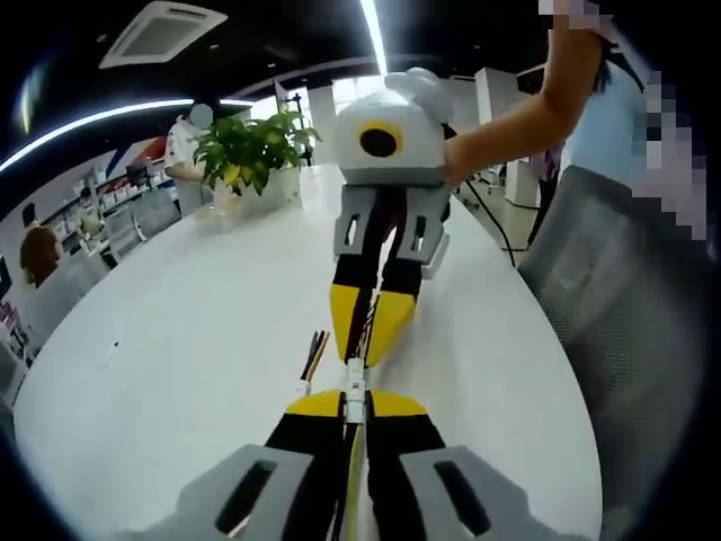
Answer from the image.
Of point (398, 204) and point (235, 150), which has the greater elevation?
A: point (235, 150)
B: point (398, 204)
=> A
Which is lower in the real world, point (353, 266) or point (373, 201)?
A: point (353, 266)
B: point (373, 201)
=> A
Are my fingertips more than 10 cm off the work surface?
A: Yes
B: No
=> B
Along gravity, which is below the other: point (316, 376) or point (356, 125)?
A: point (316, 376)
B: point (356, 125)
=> A
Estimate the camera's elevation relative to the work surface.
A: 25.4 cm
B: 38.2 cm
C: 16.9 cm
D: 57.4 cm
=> C
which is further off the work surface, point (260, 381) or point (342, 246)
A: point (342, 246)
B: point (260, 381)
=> A
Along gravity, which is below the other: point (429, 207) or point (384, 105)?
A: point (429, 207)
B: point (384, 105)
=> A
